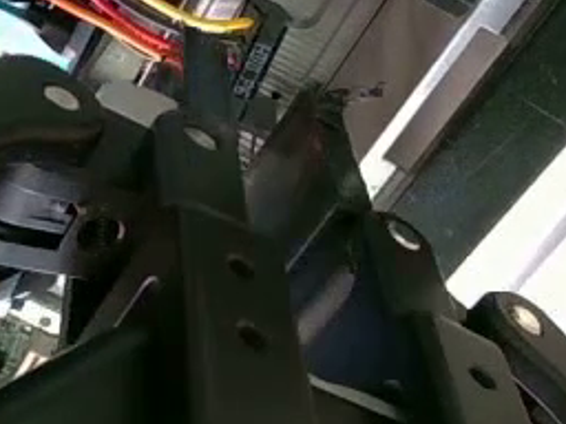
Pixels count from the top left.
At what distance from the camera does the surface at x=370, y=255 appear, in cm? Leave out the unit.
11.8
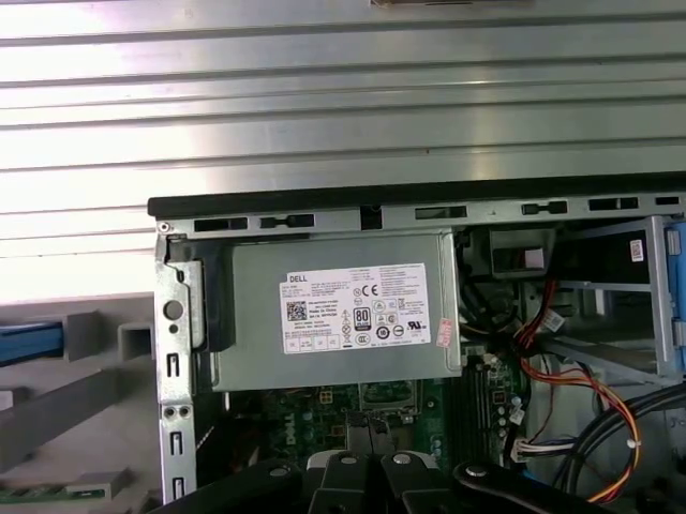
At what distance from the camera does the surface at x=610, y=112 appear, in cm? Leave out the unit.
39.4
